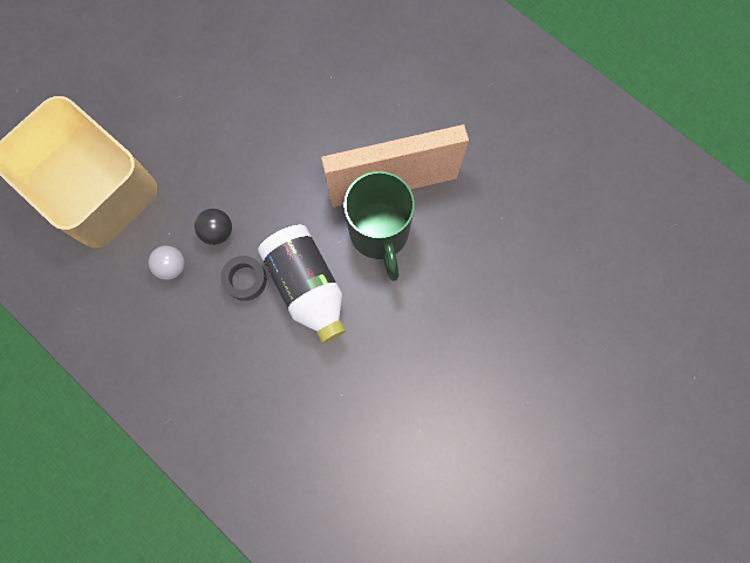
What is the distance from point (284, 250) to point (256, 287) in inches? 2.6 in
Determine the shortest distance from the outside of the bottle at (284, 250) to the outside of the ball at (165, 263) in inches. 3.5 in
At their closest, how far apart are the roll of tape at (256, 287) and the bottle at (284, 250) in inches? 0.3 in
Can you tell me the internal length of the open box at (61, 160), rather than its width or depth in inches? 5.3 in
